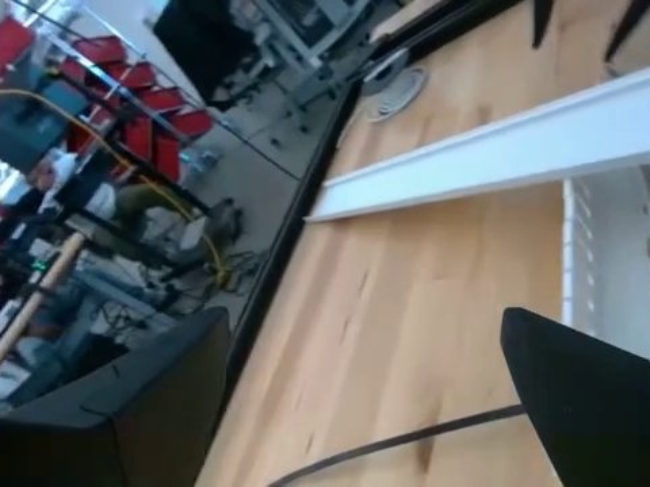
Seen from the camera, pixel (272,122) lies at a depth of 349.5 cm.
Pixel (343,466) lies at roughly 27.5 cm from the camera.
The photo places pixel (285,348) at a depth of 39.3 cm.
